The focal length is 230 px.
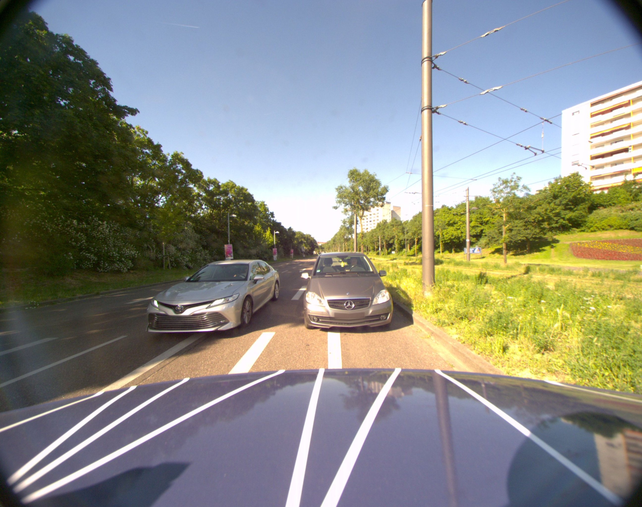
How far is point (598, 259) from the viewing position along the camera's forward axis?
26567 millimetres

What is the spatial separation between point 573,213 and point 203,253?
175 feet

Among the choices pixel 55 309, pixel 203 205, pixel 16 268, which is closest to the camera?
pixel 55 309

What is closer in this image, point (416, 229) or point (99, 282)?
point (99, 282)

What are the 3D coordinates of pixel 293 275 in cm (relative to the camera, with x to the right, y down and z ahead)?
(-226, 152, 1794)

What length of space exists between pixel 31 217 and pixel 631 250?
5465cm

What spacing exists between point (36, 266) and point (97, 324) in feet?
35.7

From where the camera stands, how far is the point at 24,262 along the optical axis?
455 inches

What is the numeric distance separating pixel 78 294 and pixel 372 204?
56.1 feet

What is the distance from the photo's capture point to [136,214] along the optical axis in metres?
19.5

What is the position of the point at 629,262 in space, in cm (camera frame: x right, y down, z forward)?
(3300, 65, 2423)

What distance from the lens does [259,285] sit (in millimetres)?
5610

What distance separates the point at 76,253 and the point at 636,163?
9960cm

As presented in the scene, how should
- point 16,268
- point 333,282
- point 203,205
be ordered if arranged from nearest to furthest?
point 333,282 → point 16,268 → point 203,205

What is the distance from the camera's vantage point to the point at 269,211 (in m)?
56.3

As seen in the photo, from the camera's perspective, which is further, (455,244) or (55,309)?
(455,244)

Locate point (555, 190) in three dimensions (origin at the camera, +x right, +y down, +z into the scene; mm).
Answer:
(36723, -10261, 35530)

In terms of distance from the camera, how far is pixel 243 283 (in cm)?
575

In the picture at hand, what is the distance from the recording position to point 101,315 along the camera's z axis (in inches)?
279

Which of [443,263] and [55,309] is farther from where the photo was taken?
[443,263]

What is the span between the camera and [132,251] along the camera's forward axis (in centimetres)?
1657

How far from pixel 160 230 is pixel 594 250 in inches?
1964

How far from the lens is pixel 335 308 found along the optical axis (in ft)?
13.4
